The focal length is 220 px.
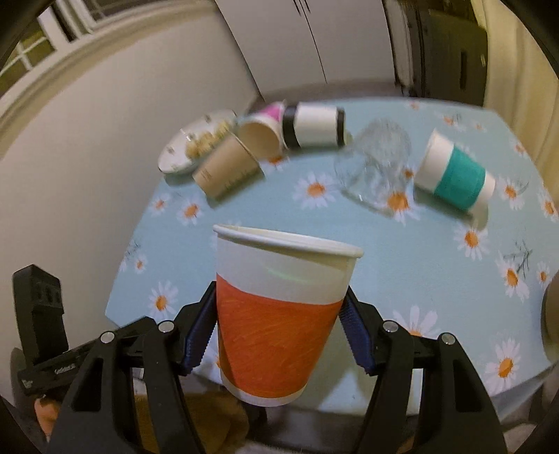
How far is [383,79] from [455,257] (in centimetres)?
151.0

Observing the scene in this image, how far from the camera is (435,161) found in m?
0.165

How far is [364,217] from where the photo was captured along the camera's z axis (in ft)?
0.749

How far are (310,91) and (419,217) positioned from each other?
1502mm

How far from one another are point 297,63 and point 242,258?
1566mm

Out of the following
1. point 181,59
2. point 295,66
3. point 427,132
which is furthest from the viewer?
point 295,66

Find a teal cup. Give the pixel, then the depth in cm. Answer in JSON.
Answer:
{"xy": [454, 174], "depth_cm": 15.6}

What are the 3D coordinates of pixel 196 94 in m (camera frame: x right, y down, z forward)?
(-0.394, -0.675, 0.846)

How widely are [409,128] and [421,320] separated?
0.296m

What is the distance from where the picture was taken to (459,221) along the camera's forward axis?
0.592 ft

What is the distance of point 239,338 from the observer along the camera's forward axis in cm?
8.3

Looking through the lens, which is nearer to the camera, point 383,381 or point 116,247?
point 383,381

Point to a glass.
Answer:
[374,164]

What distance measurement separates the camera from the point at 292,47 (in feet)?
3.340

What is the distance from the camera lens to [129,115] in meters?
0.541

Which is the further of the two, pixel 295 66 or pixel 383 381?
pixel 295 66

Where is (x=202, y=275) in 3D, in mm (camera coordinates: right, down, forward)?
(-95, 56, 262)

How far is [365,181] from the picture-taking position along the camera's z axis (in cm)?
25.1

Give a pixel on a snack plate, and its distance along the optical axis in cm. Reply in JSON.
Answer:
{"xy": [189, 146], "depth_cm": 39.6}

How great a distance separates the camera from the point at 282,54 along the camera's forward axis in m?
1.076

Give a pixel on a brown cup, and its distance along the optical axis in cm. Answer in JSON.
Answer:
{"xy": [229, 167], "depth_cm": 28.7}

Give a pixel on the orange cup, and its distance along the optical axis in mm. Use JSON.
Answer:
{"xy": [280, 311], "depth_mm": 77}
